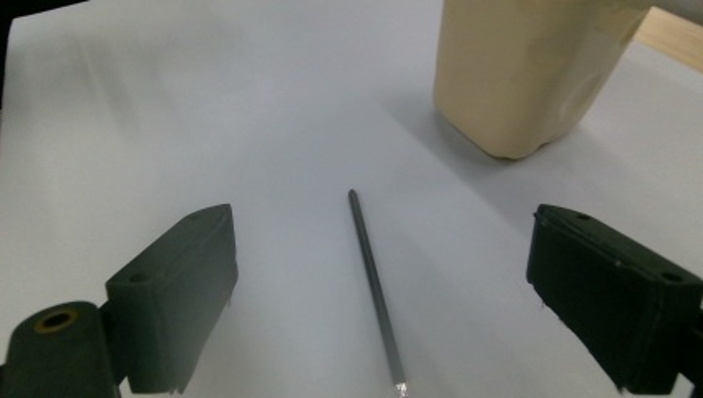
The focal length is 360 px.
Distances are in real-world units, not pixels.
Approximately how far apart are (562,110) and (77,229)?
0.31m

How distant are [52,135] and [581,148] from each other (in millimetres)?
397

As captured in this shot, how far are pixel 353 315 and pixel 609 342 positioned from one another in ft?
0.42

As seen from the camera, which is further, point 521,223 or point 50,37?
point 50,37

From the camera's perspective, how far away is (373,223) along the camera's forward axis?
218 mm

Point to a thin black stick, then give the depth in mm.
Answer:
[375, 286], 193 mm

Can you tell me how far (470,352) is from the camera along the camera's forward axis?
17.2 centimetres

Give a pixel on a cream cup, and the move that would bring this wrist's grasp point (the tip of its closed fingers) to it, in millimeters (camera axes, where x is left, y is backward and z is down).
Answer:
(531, 75), offset (-80, -65, -67)

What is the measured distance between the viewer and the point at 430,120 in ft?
0.87

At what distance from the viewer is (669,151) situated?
9.09 inches

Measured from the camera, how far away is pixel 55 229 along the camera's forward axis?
0.763 ft

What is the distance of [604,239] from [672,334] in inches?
0.79

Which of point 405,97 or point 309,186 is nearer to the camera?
point 309,186

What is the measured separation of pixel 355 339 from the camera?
0.589 ft

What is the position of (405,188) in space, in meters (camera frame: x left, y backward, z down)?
(-0.035, -0.231, -0.006)

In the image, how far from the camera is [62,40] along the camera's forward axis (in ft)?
1.22

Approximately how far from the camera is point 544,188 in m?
0.22

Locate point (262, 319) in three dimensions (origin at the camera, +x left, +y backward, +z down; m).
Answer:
(0.046, -0.189, 0.064)

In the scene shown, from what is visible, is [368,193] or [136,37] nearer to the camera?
[368,193]
